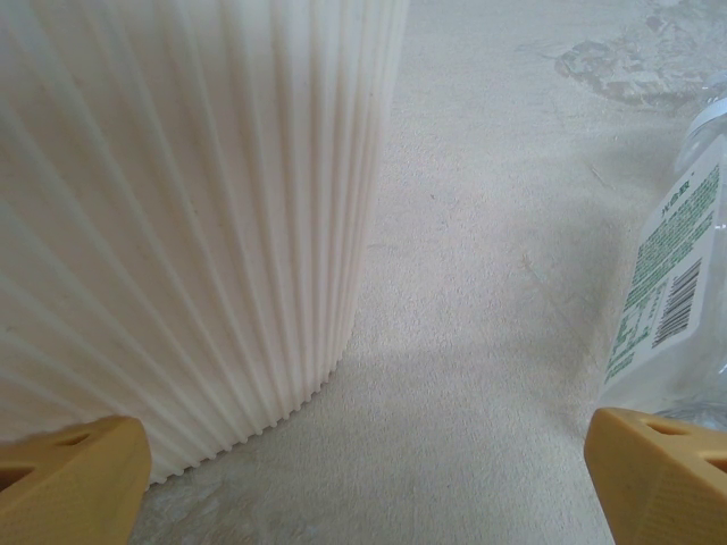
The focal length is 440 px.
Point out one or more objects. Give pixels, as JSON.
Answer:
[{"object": "clear green-labelled bottle", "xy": [676, 284]}]

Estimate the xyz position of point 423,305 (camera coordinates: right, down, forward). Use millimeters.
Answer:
(25, 14, 176)

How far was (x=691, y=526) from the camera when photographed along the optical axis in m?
0.07

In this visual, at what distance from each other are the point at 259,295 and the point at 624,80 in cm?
29.3

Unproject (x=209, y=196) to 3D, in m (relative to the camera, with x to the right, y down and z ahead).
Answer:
(-0.023, -0.011, 0.068)

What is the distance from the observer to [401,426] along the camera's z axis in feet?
0.48

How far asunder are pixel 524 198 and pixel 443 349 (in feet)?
0.31

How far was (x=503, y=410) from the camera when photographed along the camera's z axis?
0.497 feet

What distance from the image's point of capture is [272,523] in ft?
0.43

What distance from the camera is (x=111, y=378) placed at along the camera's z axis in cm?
8.2

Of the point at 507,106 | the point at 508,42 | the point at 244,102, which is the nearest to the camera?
the point at 244,102

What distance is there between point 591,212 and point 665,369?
10.5 centimetres

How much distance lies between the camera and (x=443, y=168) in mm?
225

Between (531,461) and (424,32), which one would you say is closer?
(531,461)

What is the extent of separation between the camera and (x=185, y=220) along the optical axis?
68mm

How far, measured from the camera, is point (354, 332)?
0.552ft

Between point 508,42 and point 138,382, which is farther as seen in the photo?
point 508,42
